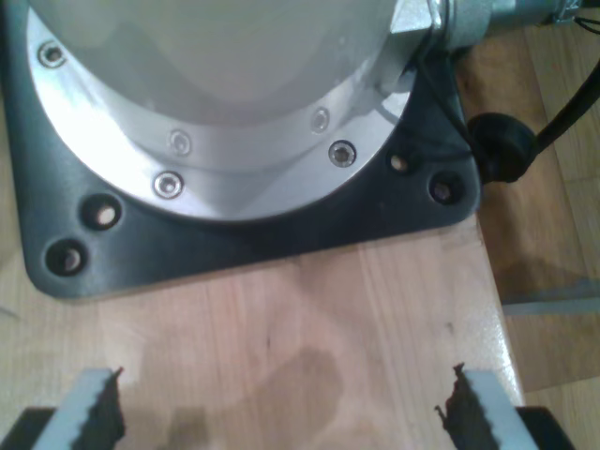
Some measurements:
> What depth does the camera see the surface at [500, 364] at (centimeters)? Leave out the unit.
18
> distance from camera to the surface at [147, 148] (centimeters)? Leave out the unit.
17
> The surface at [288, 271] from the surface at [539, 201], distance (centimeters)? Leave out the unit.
86
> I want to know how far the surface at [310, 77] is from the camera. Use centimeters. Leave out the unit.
12
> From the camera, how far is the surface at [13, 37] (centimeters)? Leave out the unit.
18
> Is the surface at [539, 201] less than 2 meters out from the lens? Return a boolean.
True
